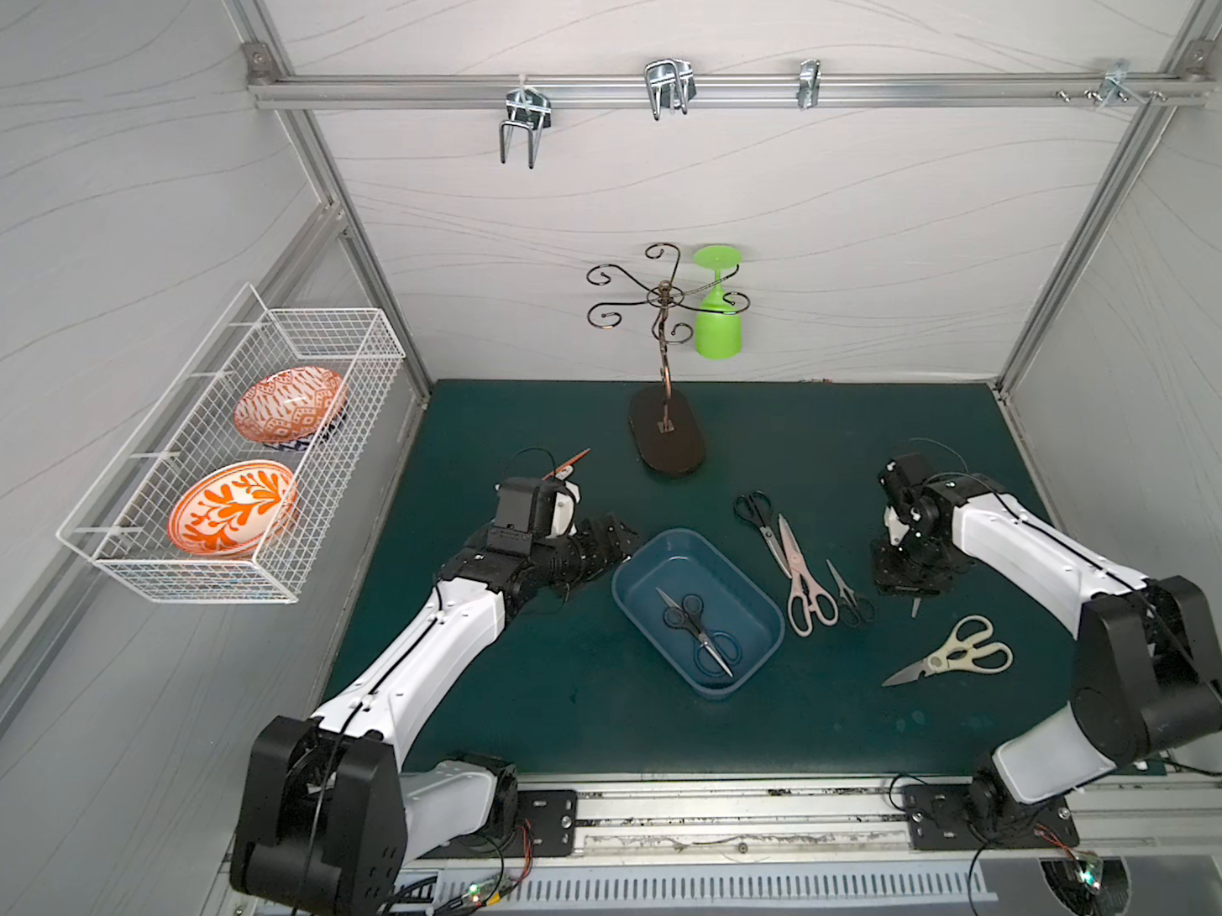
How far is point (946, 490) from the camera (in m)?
0.663
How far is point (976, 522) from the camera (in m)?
0.615
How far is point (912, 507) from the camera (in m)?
0.685
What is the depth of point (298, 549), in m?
0.603
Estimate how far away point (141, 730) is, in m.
0.621
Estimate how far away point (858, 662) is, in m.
0.909
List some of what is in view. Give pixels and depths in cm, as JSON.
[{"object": "black scissors large", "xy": [705, 643], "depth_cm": 88.3}, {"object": "blue handled scissors", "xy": [716, 655], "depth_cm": 87.1}, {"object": "green plastic goblet", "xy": [716, 323], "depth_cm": 100.7}, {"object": "cream handled kitchen scissors", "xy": [909, 674], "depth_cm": 88.1}, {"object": "copper cup holder stand", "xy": [667, 426], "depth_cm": 114.7}, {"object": "white wire basket", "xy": [237, 488], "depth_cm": 64.9}]
